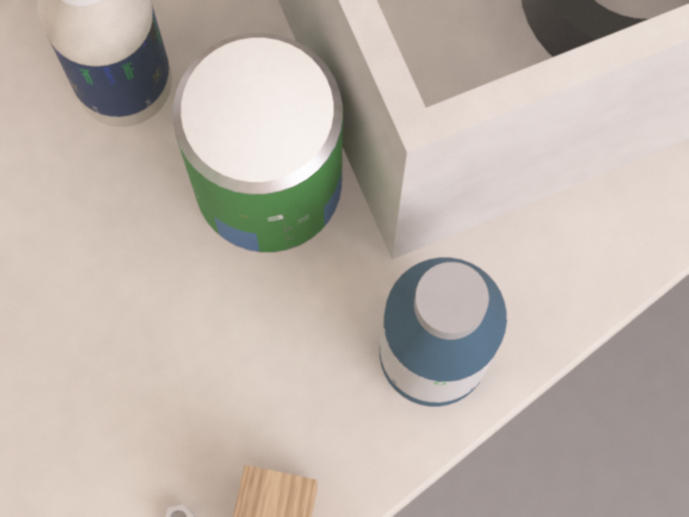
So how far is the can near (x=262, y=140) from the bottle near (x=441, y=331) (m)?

That's roughly 0.11 meters.

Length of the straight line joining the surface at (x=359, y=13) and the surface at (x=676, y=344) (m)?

Straight line: 1.16 meters.

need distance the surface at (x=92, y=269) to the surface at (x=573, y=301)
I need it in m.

approx 0.24 meters

